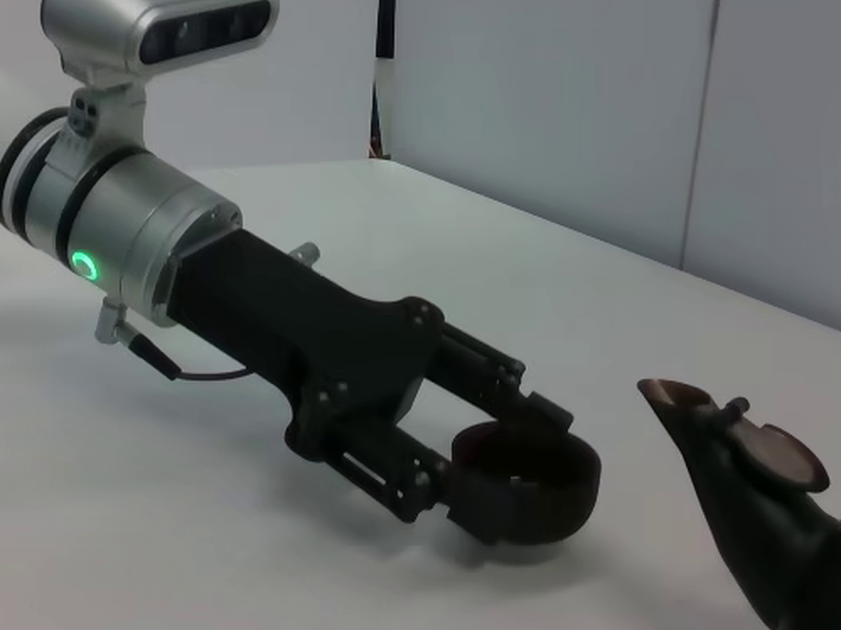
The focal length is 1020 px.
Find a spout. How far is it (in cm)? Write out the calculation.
Location: (752, 472)
Endpoints: (704, 508), (813, 455)
Span in pixels = sqrt((813 - 704)^2 + (508 - 455)^2) = 121 px
True span: about 3.1 cm
Depth = focal length * true span / span in pixels = 1020 * 3.1 / 121 = 26.1 cm
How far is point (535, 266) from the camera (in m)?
0.699
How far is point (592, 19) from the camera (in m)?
0.756
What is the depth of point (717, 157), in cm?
67.4
